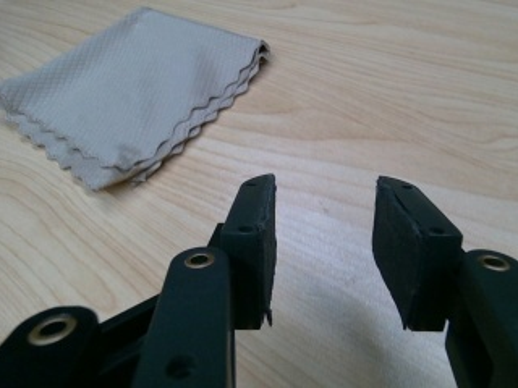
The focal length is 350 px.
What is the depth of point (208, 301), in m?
0.060
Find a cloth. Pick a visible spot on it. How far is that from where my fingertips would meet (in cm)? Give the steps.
Where the fingertips would meet: pixel (324, 221), depth: about 11.2 cm
Cloth: pixel (112, 104), depth: about 21.0 cm
Forward = object depth - fingertip depth = 21.0 - 11.2 = 9.8 cm
Right of the fingertips: about -11.9 cm
Down from the fingertips: about -6.3 cm
Distance = sqrt(forward^2 + right^2 + down^2) = sqrt(9.8^2 + (-11.9)^2 + (-6.3)^2) = 16.7 cm
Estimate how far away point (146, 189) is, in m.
0.169
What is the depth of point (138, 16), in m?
0.263
